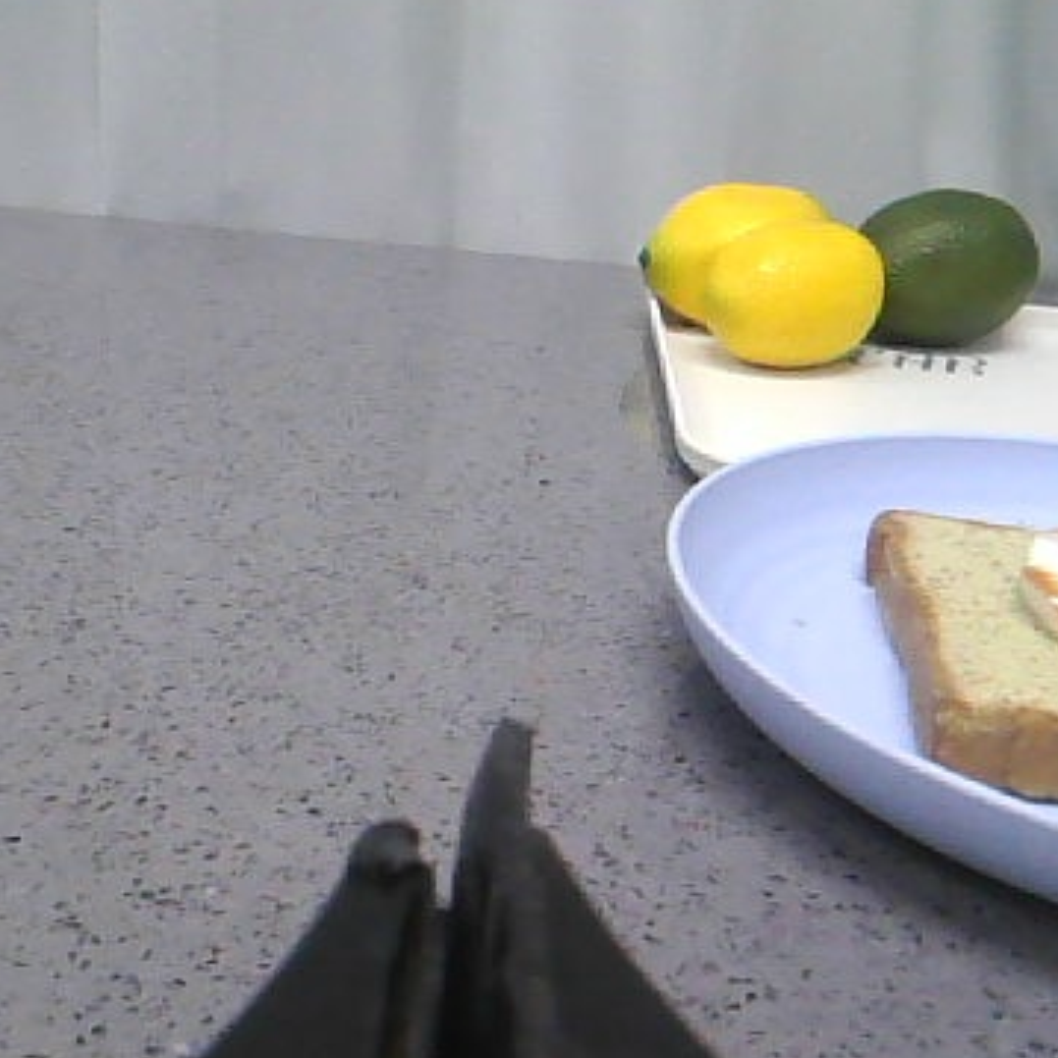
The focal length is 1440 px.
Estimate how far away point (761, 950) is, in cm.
24.6
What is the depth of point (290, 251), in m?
0.729
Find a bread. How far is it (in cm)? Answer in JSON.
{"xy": [1021, 711], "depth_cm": 28.4}
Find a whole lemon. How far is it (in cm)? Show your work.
Position in the image: (720, 210)
Edge pixels: (655, 290), (780, 186)
Apparent size = √((780 − 655)² + (290 − 186)²) = 163 px
Real size ≈ 6.8 cm
Depth = focal length × real size ÷ apparent size = 1440 × 6.8 ÷ 163 = 60.1 cm
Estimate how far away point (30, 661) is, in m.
0.320
